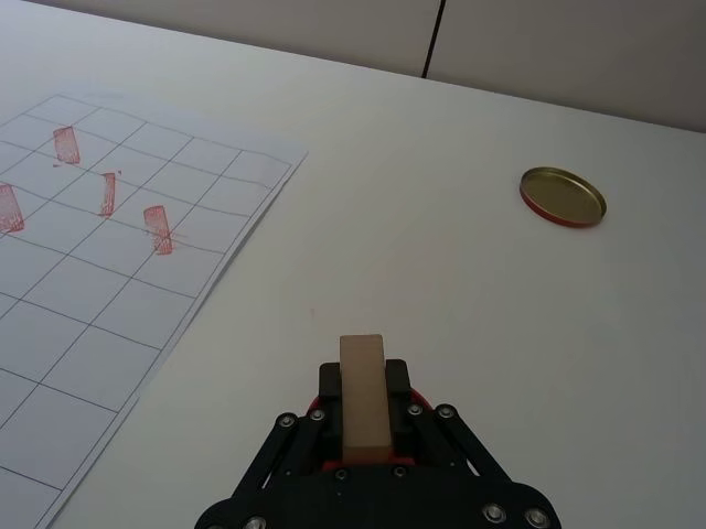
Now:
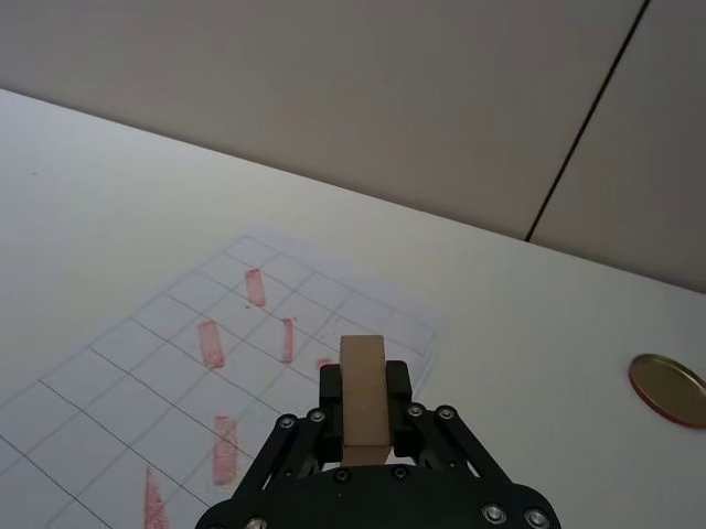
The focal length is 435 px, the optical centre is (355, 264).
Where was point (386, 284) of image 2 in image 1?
[239, 128]
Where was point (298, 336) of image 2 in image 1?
[123, 189]
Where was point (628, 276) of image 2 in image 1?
[522, 100]
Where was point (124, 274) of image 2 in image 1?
out of view
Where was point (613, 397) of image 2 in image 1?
[499, 211]
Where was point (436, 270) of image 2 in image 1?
[301, 109]
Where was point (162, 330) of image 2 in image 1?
out of view
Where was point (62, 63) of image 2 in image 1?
out of view
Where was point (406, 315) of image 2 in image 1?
[261, 156]
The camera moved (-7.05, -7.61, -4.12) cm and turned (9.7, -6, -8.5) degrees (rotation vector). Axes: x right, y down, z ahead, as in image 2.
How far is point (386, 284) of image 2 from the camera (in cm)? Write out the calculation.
Match in image 1: (239, 128)
Lens distortion: small
Corrected for the turn = (239, 128) rotated by (-9.7, 6, 8.5) degrees = (305, 196)
Shift in y = 196 - 284 = -88 px
Pixels from centre = 196 - 264 = -68 px
Depth = (focal length * move down - pixels from centre * move ahead) / shift = (435 * (-7.61) - (-68) * (-4.12)) / (-88) = (-3310.35 - 280.16) / (-88) = -3590.51 / (-88) = 40.8 cm
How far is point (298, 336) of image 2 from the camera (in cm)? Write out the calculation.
Match in image 1: (123, 189)
Lens distortion: small
Corrected for the turn = (123, 189) rotated by (-9.7, 6, 8.5) degrees = (190, 237)
Shift in x = 190 - 298 = -108 px
Pixels from centre = 190 - 355 = -165 px
Depth = (focal length * move right - pixels from centre * move ahead) / shift = (435 * (-7.05) - (-165) * (-4.12)) / (-108) = (-3066.75 - 679.8) / (-108) = -3746.55 / (-108) = 34.7 cm
